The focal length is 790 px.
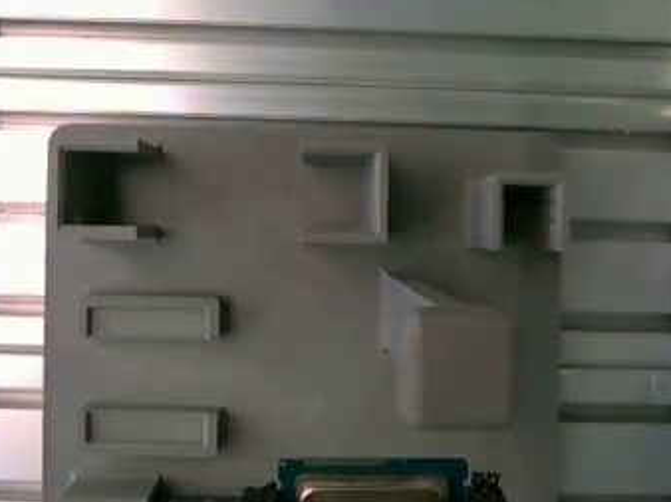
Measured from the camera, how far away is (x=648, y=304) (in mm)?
345

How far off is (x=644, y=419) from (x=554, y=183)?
0.124 meters

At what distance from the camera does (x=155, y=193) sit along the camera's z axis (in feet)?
1.081

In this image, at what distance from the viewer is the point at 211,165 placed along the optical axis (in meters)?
0.330

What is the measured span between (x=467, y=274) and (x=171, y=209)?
0.128m

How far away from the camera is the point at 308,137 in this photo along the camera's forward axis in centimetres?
33.1

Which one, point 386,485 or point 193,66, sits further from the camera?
point 193,66

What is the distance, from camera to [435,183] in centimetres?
33.4

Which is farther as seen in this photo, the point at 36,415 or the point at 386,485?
the point at 36,415

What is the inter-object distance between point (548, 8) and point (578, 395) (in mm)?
170

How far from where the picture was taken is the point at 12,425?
1.111ft

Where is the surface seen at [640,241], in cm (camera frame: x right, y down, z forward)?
(13.3, -0.5, 34.5)

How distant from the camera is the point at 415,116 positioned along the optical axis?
1.108ft

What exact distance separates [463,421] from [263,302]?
15.1 cm

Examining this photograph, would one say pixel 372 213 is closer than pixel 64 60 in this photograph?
Yes

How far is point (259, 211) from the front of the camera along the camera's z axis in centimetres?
33.1

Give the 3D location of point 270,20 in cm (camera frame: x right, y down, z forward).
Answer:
(-2.8, -10.0, 33.4)
